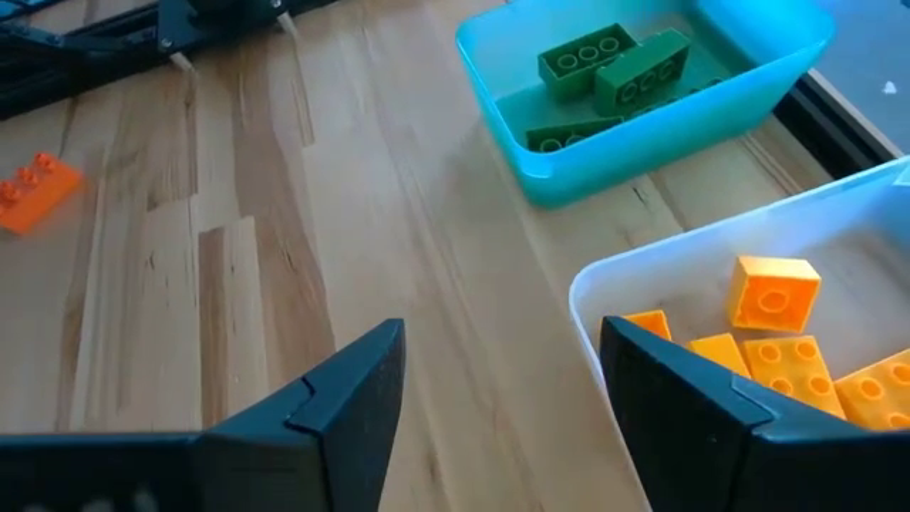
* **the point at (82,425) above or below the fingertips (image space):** below
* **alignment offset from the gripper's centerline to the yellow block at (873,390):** 172 millimeters to the right; 71 millimeters down
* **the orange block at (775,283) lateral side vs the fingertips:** right
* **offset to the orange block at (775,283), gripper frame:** 141 millimeters to the right; 34 millimeters down; 109 millimeters forward
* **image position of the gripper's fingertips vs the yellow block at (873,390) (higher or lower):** higher
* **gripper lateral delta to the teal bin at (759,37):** 181 millimeters to the right
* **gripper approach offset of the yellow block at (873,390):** 74 millimeters
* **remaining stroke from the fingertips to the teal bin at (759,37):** 233 millimeters
